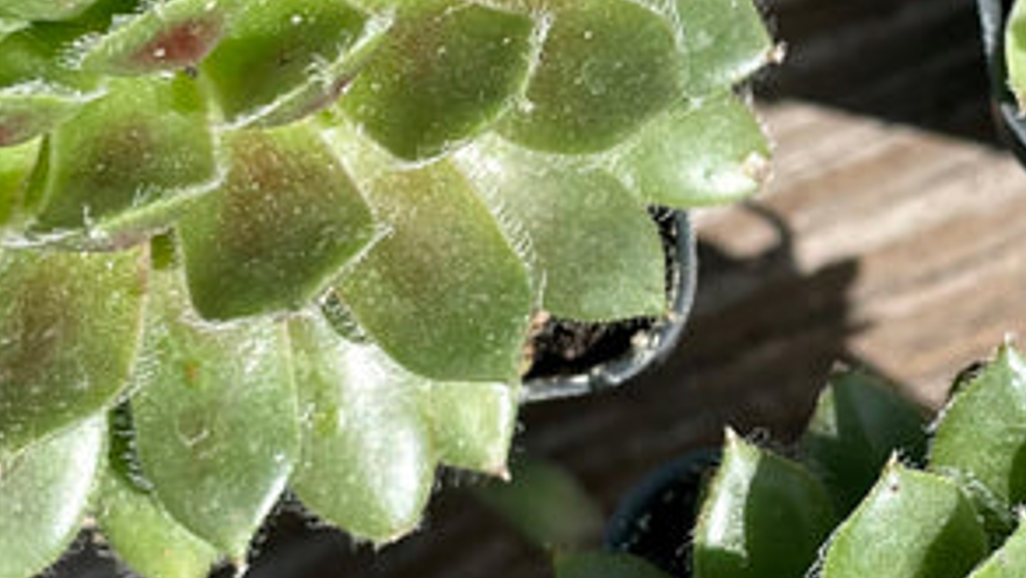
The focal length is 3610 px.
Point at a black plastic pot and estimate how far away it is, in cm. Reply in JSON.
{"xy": [618, 341], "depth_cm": 28.4}
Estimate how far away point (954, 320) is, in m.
0.309
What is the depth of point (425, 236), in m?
0.239
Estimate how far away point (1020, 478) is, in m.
0.233
